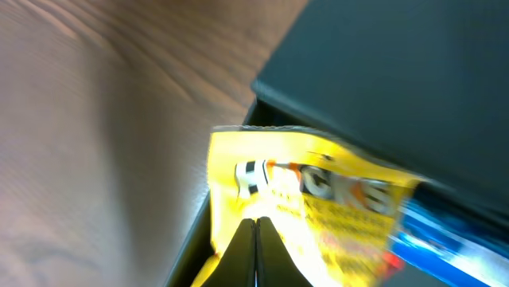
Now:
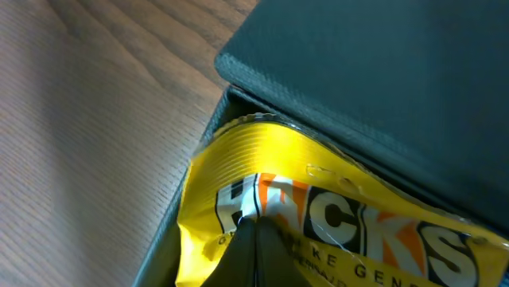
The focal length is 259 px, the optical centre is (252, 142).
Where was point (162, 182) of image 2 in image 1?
[193, 171]
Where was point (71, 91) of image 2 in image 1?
[126, 106]
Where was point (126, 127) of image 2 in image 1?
[167, 132]
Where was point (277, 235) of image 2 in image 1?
on the gripper
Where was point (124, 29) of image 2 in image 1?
[169, 63]
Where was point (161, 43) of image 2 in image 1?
[195, 73]
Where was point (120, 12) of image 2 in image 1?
[166, 52]
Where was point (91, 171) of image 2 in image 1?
[138, 165]
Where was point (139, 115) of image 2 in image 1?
[178, 123]
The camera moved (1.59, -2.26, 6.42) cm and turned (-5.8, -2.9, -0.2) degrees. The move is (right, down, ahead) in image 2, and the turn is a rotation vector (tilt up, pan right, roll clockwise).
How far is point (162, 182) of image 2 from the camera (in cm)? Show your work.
In image 1: (193, 171)
Lens distortion: small
Corrected for the turn = (193, 171) rotated by (5.8, 2.9, 0.2) degrees = (207, 144)
Parallax in x = 207 − 162 = 45 px
Pixels from centre = 207 − 252 = -45 px
Depth = (focal length × move right − pixels from centre × move ahead) / parallax = (259 × 1.59 − (-45) × 6.42) / 45 = (411.81 − (-288.9)) / 45 = 700.71 / 45 = 15.6 cm
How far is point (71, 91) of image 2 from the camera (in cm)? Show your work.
In image 1: (126, 106)
Lens distortion: small
Corrected for the turn = (126, 106) rotated by (5.8, 2.9, 0.2) degrees = (140, 80)
Parallax in x = 140 − 71 = 69 px
Pixels from centre = 140 − 252 = -112 px
Depth = (focal length × move right − pixels from centre × move ahead) / parallax = (259 × 1.59 − (-112) × 6.42) / 69 = (411.81 − (-719.04)) / 69 = 1130.85 / 69 = 16.4 cm
